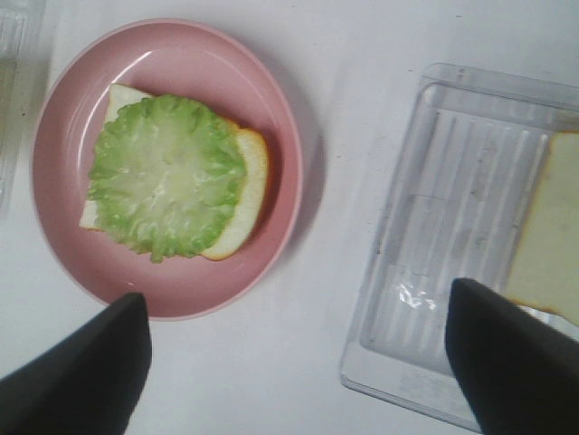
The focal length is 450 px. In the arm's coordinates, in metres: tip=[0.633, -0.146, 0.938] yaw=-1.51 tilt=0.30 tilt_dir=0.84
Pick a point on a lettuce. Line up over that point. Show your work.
Lettuce: pixel (164, 177)
Going straight down, the gripper lands at: (344, 203)
Gap right in the picture ≈ -0.124 m
Gap up in the picture ≈ 0.018 m
Picture right, in the arm's axes = (cos(yaw), sin(yaw)) = (cos(-1.51), sin(-1.51)) = (0.061, -0.998)
Picture up, in the arm's axes = (-sin(yaw), cos(yaw)) = (0.998, 0.061)
Move = gap right × picture right + gap up × picture up = -0.124 × (0.061, -0.998) + 0.018 × (0.998, 0.061) = (0.010, 0.125) m
Goal = tip + move = (0.633, -0.146) + (0.010, 0.125) = (0.643, -0.021) m
Distance to move = √(0.010² + 0.125²) = 0.125 m
Already lined up (within 0.02 m)? 0.125 ≥ 0.02, so no
